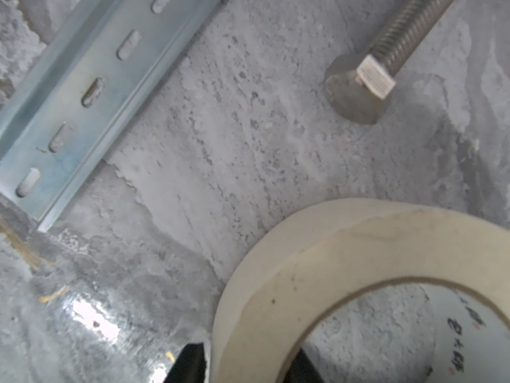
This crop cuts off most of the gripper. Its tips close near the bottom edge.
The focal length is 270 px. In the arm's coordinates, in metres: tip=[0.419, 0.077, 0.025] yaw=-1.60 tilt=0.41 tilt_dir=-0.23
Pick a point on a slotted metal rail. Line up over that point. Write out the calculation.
Slotted metal rail: at (82, 97)
Where the gripper would land: (242, 360)
Gap right in the picture ~ -0.058 m
Gap up in the picture ~ 0.089 m
Picture right, in the arm's axes = (cos(yaw), sin(yaw)) = (cos(-1.60), sin(-1.60)) = (-0.029, -1.000)
Picture up, in the arm's axes = (-sin(yaw), cos(yaw)) = (1.000, -0.029)
Move = gap right * picture right + gap up * picture up = -0.058 * (-0.029, -1.000) + 0.089 * (1.000, -0.029) = (0.091, 0.055) m
Target = tip + move = (0.419, 0.077) + (0.091, 0.055) = (0.510, 0.132) m
Length of the move = sqrt(0.091**2 + 0.055**2) = 0.106 m
Lined up before moving (within 0.02 m)? 0.106 >= 0.02, so no
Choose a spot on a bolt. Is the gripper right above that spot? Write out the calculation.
Bolt: at (374, 68)
Where the gripper would land: (242, 360)
Gap right in the picture ~ 0.041 m
Gap up in the picture ~ 0.092 m
Picture right, in the arm's axes = (cos(yaw), sin(yaw)) = (cos(-1.60), sin(-1.60)) = (-0.029, -1.000)
Picture up, in the arm's axes = (-sin(yaw), cos(yaw)) = (1.000, -0.029)
Move = gap right * picture right + gap up * picture up = 0.041 * (-0.029, -1.000) + 0.092 * (1.000, -0.029) = (0.091, -0.044) m
Target = tip + move = (0.419, 0.077) + (0.091, -0.044) = (0.510, 0.033) m
Length of the move = sqrt(0.091**2 + (-0.044)**2) = 0.101 m
Lined up (within 0.02 m)? 0.101 >= 0.02, so no
